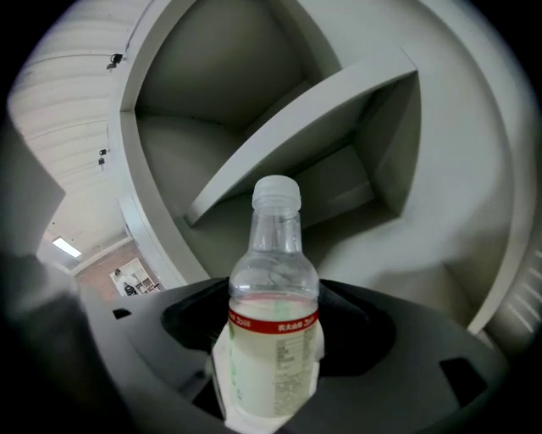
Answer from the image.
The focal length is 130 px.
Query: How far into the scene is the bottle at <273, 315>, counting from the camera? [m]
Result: 0.059
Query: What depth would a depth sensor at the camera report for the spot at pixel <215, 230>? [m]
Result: 0.186
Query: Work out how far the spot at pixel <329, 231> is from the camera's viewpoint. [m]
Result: 0.363
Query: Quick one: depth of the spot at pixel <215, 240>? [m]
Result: 0.178
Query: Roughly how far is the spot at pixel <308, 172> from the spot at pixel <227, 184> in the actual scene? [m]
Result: 0.358
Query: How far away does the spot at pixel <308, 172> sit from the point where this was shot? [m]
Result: 0.410
